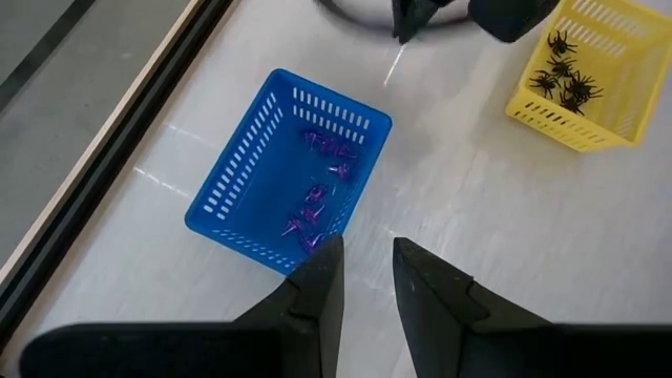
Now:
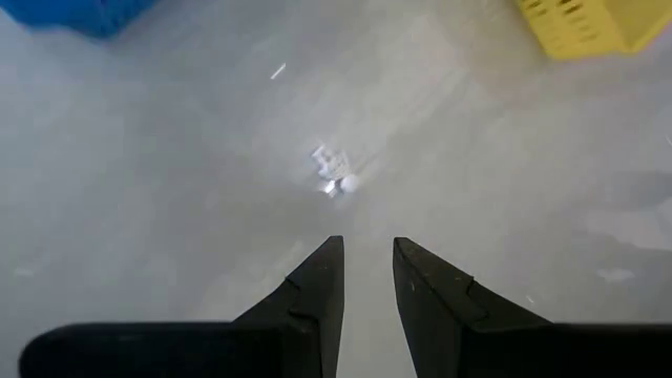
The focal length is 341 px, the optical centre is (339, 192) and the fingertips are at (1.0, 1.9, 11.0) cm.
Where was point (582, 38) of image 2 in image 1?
[596, 140]
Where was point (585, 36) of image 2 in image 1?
[597, 139]
